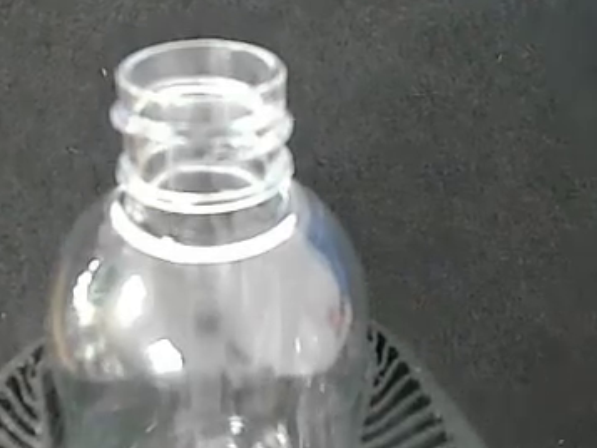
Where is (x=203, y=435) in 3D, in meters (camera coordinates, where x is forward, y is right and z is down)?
(0.106, -0.013, 0.030)

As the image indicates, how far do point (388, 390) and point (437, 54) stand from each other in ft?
0.435

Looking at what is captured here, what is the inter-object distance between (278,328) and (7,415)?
0.040 metres

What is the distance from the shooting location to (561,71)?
0.710ft

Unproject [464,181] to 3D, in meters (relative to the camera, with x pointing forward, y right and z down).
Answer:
(0.210, 0.045, -0.011)

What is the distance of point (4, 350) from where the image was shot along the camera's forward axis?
0.205 metres

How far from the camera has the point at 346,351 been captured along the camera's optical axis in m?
0.113

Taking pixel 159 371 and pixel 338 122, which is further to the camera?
pixel 338 122

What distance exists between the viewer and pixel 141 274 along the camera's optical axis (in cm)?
10.5

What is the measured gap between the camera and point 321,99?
0.219m

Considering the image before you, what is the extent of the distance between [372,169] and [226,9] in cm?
6.7

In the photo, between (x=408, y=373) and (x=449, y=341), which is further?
(x=449, y=341)

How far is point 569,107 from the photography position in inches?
8.40

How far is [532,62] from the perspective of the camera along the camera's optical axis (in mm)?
218

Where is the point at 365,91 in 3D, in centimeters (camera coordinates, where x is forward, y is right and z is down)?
(21.9, 1.9, -3.8)

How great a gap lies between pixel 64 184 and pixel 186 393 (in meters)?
0.130

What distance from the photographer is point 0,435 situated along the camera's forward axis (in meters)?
0.100

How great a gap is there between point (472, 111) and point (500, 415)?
0.082 m

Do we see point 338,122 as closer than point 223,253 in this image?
No

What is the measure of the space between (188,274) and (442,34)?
0.144 metres

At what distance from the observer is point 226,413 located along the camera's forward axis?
10.6 cm
